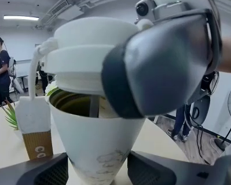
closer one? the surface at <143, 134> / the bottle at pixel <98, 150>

the bottle at pixel <98, 150>

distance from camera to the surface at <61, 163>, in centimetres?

5 cm

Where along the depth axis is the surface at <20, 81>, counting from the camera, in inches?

96 in

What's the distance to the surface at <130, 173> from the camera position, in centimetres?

6 cm

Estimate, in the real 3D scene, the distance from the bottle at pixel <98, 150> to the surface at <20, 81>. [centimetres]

467 cm

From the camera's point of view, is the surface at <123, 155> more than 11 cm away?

no

